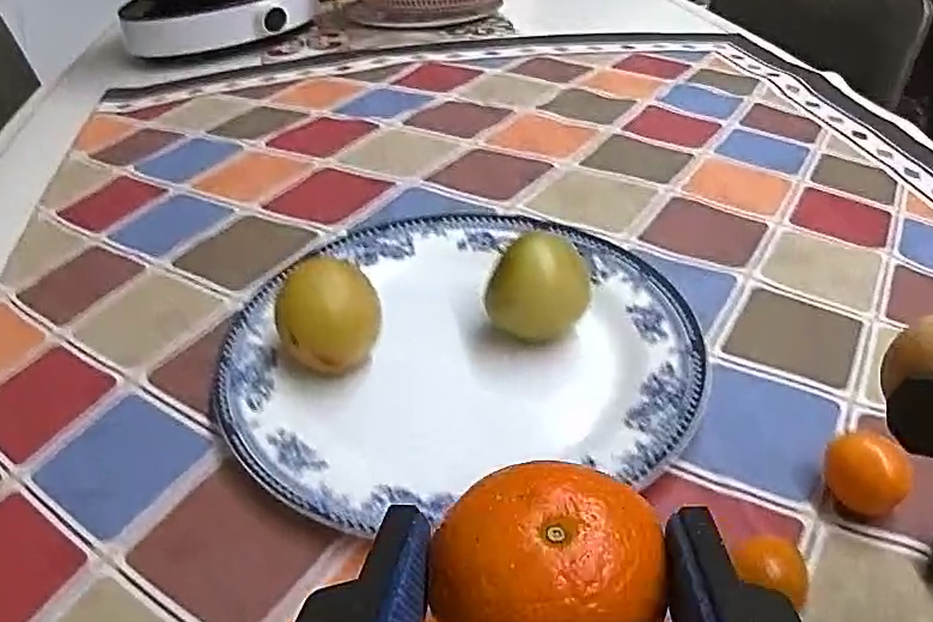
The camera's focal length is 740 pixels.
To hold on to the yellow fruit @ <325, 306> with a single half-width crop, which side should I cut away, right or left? right
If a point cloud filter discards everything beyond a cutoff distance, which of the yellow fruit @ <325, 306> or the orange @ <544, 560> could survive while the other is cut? the orange
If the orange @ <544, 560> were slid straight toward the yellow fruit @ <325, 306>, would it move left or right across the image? left
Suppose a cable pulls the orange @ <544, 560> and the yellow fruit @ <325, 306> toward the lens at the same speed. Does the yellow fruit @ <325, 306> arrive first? no
